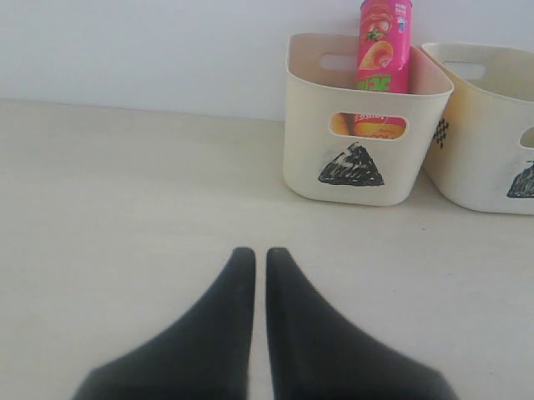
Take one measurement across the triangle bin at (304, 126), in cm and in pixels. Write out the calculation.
True size ≈ 15.9 cm
Opposite edges: (285, 113), (436, 128)
Apparent size = √((436 − 285)² + (128 − 113)²) = 152 px
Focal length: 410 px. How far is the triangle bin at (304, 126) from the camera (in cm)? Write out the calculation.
Distance from the camera = focal length × true size / apparent size = 410 × 15.9 / 152 = 42.9 cm
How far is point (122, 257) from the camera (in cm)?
38.7
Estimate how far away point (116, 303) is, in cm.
34.2
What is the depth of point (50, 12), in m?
0.608
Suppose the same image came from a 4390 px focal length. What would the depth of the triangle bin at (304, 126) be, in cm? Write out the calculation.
Distance from the camera = focal length × true size / apparent size = 4390 × 15.9 / 152 = 459.2 cm
